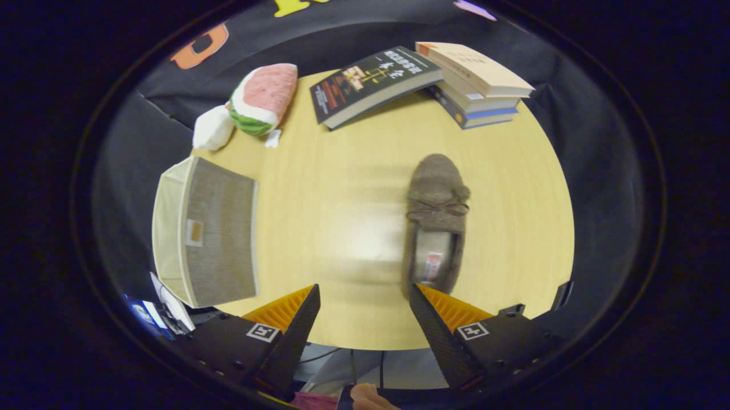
- distance camera the watermelon-slice plush at pixel 262,99
(in centimeters)
- 27.1 centimetres
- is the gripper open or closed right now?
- the gripper is open, with a wide gap between its two fingers.
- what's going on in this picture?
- a gripper is reaching over a light wooden table that has a brown shoe, a fabric storage bin, some books and a watermelon-like plush on it.
- I need to know which of the surface at 305,188 and the grey fabric storage box at pixel 219,240 is farther from the camera.
- the surface at 305,188
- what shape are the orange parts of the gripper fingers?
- roughly triangular wedges
